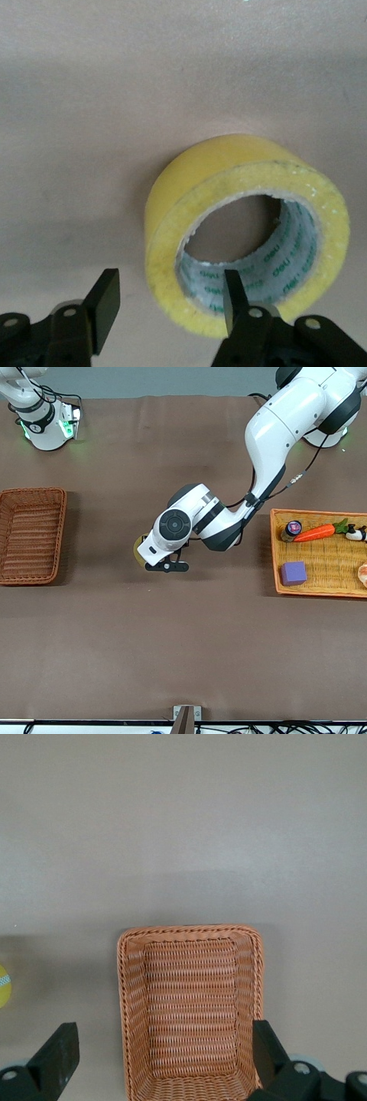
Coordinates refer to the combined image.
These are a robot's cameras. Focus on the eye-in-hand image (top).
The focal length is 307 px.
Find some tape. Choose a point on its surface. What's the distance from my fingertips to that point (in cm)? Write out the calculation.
Where the fingertips would meet: at (170, 296), depth ≈ 16.4 cm
Tape: at (246, 233), depth ≈ 20.9 cm
Forward = object depth − fingertip depth = 20.9 − 16.4 = 4.5 cm
Right of the fingertips ≈ 4.9 cm
Down from the fingertips ≈ -2.6 cm
Distance = √(forward² + right² + down²) = √(4.5² + 4.9² + (-2.6)²) = 7.1 cm
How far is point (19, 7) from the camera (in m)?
0.142
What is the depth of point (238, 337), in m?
0.094
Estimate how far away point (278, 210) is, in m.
0.206
